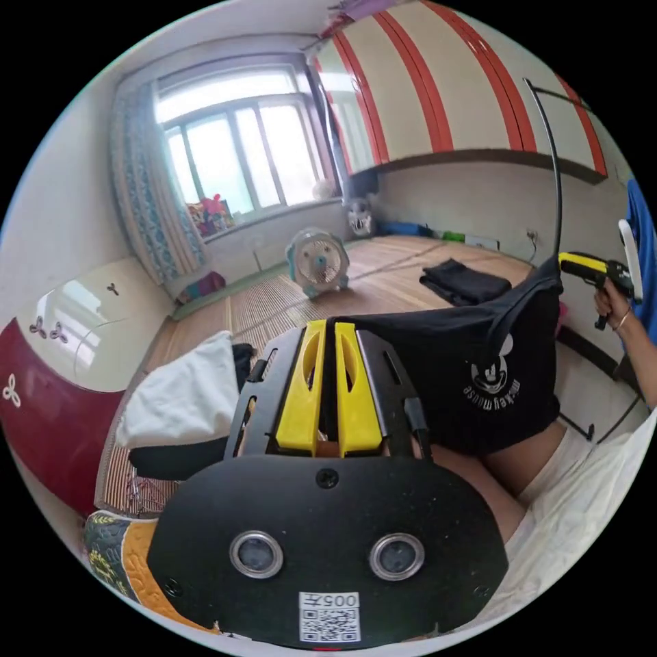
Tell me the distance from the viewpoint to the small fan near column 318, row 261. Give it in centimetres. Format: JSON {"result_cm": 99.6}
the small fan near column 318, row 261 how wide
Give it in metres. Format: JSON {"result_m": 0.332}
